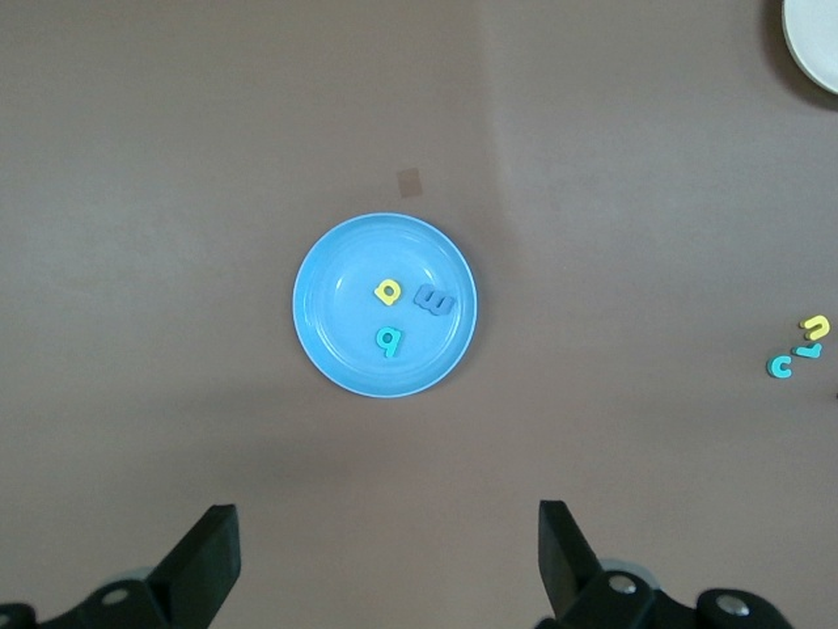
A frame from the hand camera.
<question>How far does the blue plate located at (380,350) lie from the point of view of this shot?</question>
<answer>56.5 centimetres</answer>
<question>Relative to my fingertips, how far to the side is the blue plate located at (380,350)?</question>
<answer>Left by 3.8 centimetres</answer>
